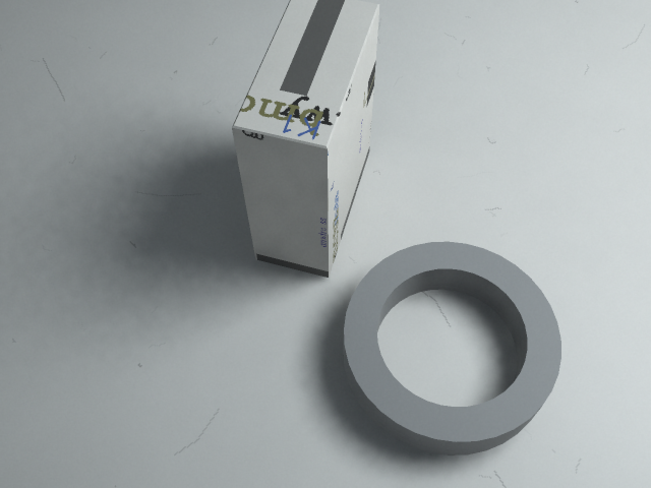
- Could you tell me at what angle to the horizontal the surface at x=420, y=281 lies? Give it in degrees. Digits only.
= 90
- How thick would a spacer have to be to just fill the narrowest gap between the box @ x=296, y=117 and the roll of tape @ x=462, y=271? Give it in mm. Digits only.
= 22
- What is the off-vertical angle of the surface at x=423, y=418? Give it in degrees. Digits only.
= 90
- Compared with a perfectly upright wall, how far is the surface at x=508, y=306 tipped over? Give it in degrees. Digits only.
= 1
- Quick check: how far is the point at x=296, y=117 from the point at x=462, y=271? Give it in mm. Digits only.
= 131
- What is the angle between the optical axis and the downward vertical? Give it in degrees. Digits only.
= 31
